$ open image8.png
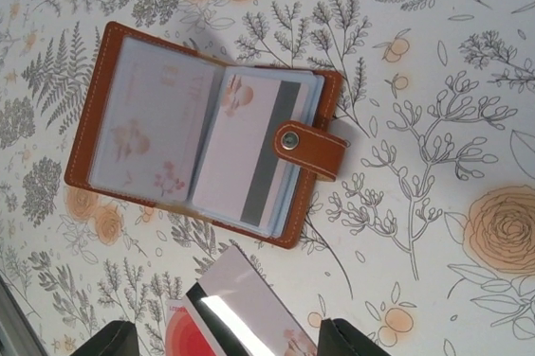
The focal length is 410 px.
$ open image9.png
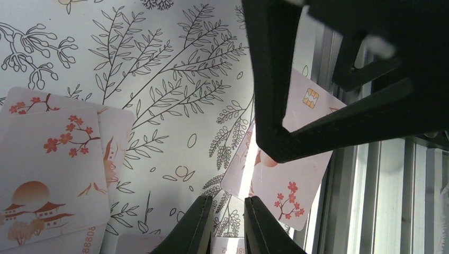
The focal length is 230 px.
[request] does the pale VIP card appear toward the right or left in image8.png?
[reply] left
